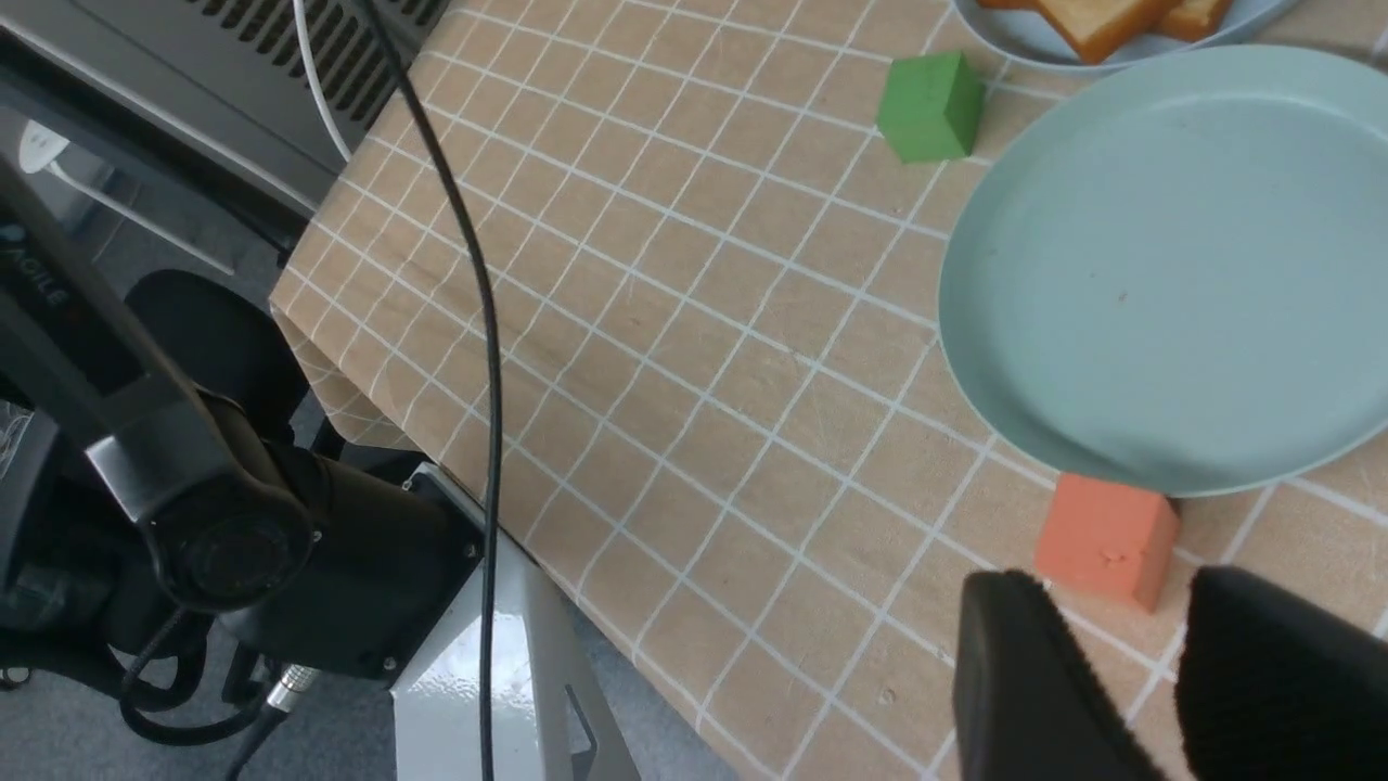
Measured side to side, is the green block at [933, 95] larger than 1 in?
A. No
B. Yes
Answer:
B
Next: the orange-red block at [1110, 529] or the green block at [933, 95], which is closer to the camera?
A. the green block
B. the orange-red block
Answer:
B
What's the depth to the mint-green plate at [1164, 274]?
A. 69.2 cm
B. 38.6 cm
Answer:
B
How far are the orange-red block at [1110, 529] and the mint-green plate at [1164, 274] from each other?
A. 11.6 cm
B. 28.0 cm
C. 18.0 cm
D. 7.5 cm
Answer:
A
